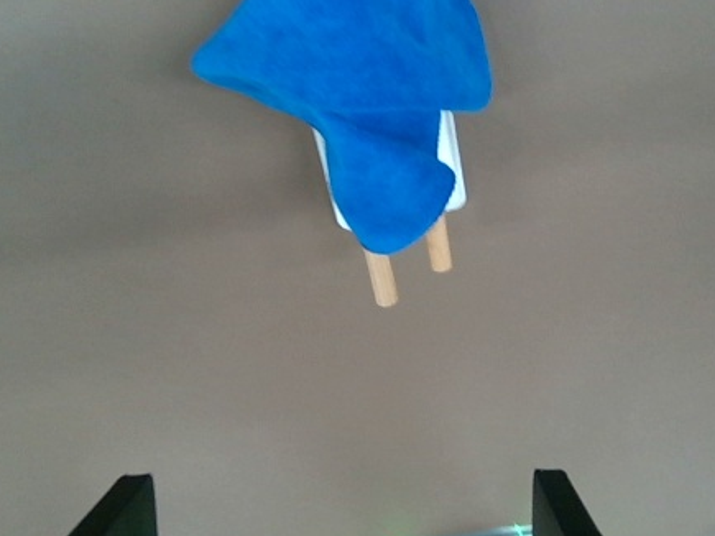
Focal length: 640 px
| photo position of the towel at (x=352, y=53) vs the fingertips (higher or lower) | higher |
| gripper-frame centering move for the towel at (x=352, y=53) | left by 0.8cm, up by 14.4cm |
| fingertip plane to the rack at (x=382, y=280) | 24.7cm |
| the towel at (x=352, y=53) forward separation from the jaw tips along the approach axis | 17.5cm |
